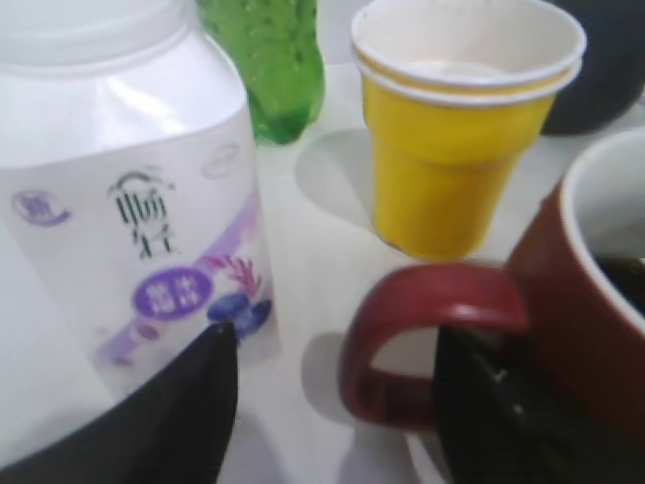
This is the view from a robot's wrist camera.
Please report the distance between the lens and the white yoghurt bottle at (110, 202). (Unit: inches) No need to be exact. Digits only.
4

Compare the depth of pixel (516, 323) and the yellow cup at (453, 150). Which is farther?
yellow cup at (453, 150)

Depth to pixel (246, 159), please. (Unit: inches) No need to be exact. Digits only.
5

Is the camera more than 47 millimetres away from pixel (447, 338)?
Yes

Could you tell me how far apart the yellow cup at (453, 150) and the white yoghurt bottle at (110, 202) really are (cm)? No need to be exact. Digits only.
10

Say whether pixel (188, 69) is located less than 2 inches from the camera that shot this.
No

